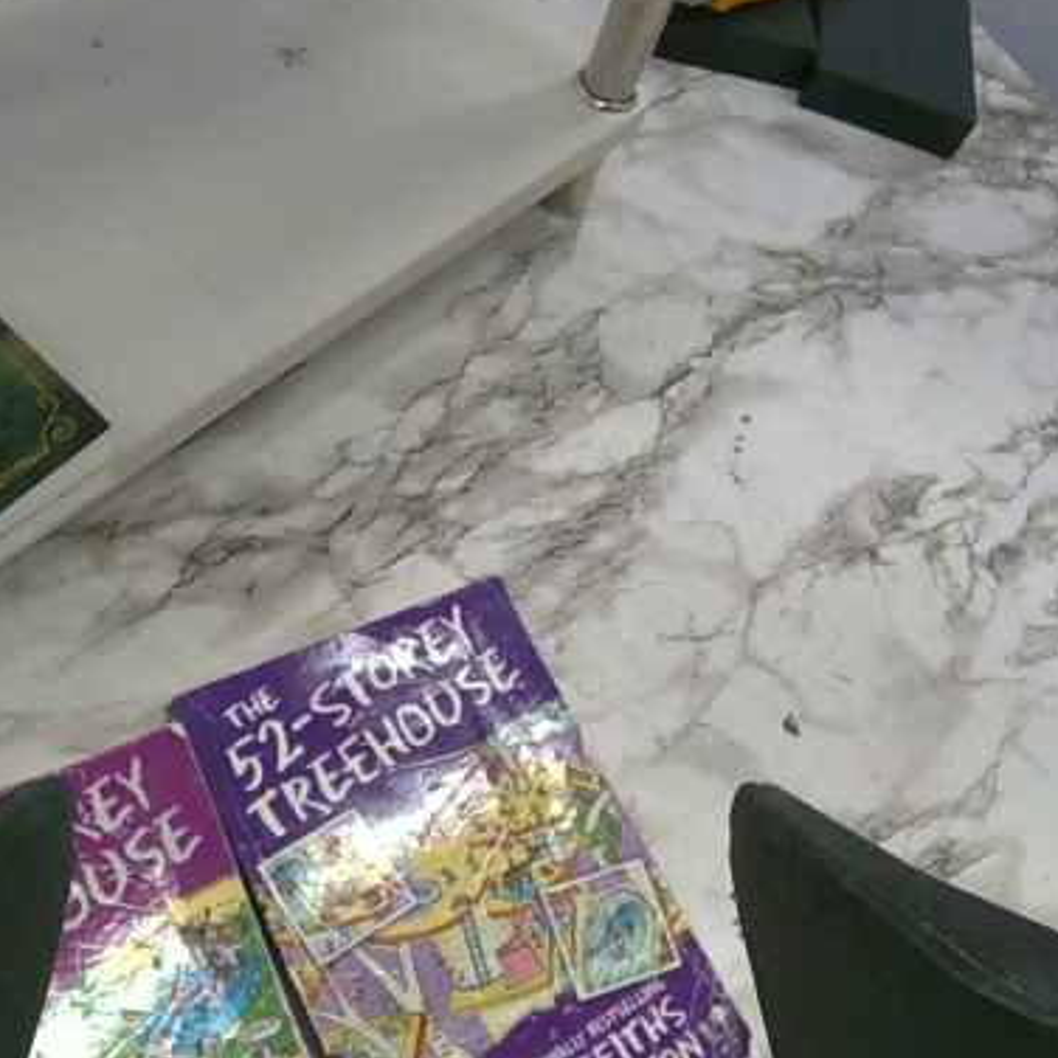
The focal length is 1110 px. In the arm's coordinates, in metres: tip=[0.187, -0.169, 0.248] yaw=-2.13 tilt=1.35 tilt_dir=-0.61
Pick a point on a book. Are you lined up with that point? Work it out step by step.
Book: at (507, 986)
Spot straight below the gripper: (277, 1036)
Offset right in the picture ≈ 0.074 m
Offset up in the picture ≈ 0.019 m
Picture right, in the arm's axes = (cos(yaw), sin(yaw)) = (cos(-2.13), sin(-2.13)) = (-0.531, -0.848)
Picture up, in the arm's axes = (-sin(yaw), cos(yaw)) = (0.848, -0.531)
Move = offset right * picture right + offset up * picture up = 0.074 * (-0.531, -0.848) + 0.019 * (0.848, -0.531) = (-0.023, -0.073) m
Target = tip + move = (0.187, -0.169) + (-0.023, -0.073) = (0.164, -0.242) m
Distance to move = sqrt((-0.023)^2 + (-0.073)^2) = 0.077 m
Lined up (within 0.02 m)? 0.077 >= 0.02, so no
